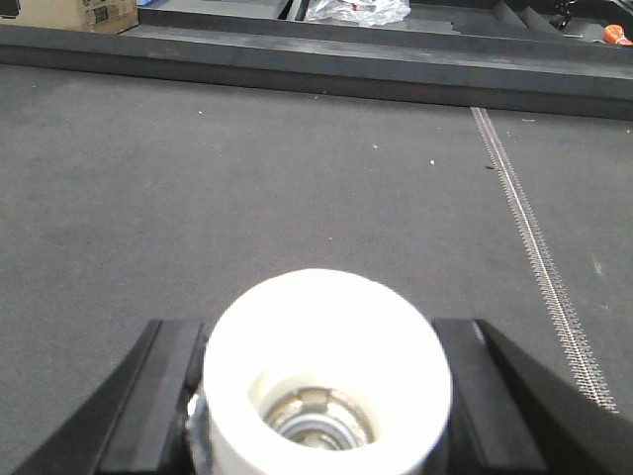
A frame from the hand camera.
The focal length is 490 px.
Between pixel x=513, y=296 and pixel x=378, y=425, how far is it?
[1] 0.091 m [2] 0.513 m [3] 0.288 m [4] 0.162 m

2

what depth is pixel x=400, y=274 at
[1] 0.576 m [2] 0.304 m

1

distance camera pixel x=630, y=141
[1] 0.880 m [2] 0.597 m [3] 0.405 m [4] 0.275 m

1

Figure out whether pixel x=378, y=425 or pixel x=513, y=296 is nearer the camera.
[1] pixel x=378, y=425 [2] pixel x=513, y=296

1

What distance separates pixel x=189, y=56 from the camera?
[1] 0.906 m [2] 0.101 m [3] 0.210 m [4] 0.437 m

1

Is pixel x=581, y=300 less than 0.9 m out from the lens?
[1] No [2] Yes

2

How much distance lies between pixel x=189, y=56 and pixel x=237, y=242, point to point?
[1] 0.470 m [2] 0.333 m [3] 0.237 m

1

